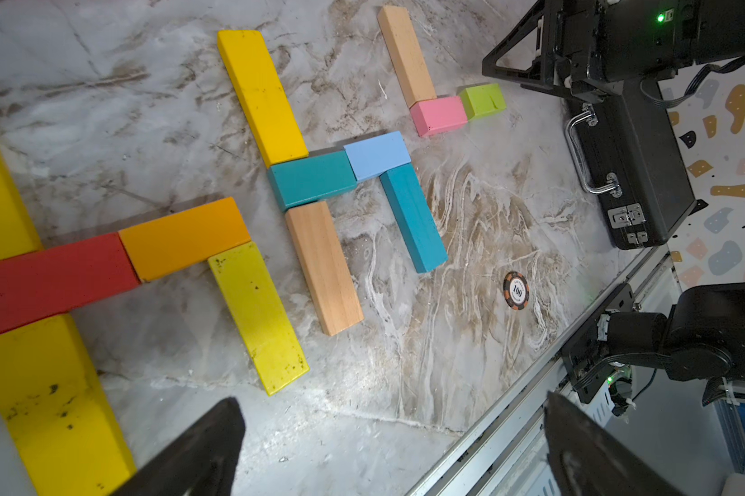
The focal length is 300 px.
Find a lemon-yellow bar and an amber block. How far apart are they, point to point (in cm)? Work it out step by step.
Lemon-yellow bar: at (258, 316), depth ≈ 19.3 cm
Amber block: at (185, 236), depth ≈ 17.9 cm
Offset in the image plane ≈ 6.0 cm
Depth offset = 19.3 − 17.9 = 1.4 cm
Total distance = √(offset in the image plane² + depth offset²) = √(6.0² + 1.4²) = 6.2 cm
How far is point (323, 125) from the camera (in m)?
0.25
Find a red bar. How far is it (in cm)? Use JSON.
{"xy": [43, 280], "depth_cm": 14.6}
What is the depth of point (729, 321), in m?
0.29
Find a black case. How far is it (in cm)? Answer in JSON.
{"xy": [631, 169], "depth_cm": 42.7}
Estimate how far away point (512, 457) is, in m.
0.30
